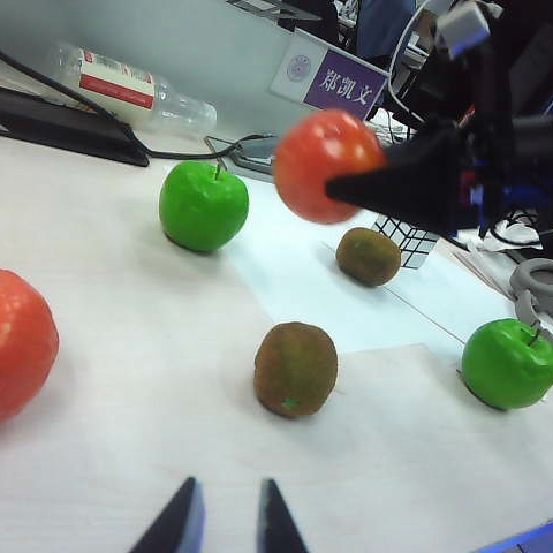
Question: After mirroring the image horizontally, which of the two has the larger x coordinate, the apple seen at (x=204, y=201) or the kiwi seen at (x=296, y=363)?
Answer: the apple

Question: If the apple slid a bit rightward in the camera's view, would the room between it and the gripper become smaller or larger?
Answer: smaller

